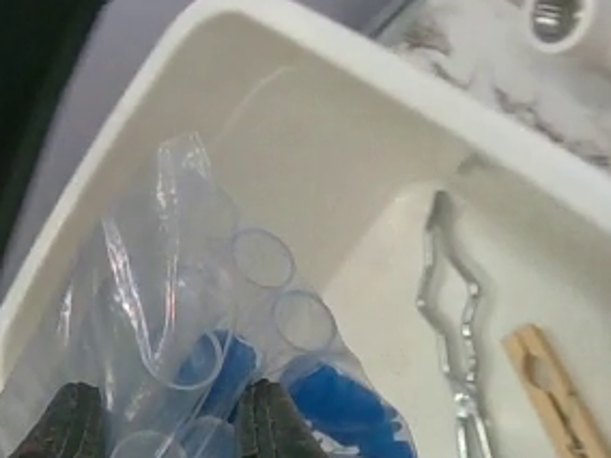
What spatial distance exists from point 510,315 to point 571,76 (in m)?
0.13

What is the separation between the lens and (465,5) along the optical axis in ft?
1.68

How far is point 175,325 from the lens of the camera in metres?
0.16

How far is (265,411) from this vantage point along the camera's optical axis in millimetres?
122

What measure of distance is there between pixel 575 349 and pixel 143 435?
29.9cm

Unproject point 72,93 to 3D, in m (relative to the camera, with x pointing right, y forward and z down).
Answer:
(-0.142, 0.507, -0.082)

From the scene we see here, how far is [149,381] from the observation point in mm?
157

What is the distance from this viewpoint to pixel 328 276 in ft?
1.63

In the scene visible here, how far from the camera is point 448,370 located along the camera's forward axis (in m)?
0.44

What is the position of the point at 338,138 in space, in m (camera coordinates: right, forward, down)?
(0.016, 0.448, -0.046)

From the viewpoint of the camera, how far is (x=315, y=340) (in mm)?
165

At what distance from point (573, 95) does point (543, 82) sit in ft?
0.07

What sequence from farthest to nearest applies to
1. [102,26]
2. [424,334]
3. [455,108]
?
1. [102,26]
2. [424,334]
3. [455,108]

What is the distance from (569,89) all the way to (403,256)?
12.1 centimetres

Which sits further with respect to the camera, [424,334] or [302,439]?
[424,334]

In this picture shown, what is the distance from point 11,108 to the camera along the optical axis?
13.5 cm

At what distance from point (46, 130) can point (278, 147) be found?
11.70 inches

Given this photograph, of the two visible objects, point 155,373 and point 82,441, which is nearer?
point 82,441

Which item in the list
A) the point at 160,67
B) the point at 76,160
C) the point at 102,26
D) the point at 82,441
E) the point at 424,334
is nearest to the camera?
the point at 82,441

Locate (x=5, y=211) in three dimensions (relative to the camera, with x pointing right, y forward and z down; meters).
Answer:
(-0.050, 0.137, -0.003)

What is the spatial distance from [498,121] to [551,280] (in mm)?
185

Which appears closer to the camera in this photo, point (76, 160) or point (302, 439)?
point (302, 439)

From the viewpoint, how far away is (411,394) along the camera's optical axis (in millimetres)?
450
